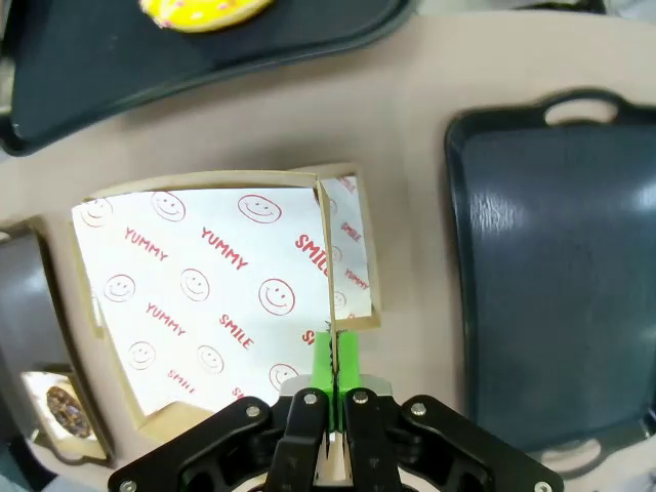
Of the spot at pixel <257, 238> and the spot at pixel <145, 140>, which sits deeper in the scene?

the spot at pixel <145, 140>

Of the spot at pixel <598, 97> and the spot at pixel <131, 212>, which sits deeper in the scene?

the spot at pixel <598, 97>

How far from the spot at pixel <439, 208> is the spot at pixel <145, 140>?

29.9 centimeters

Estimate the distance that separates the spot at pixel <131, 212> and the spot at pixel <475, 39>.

30.3 centimeters

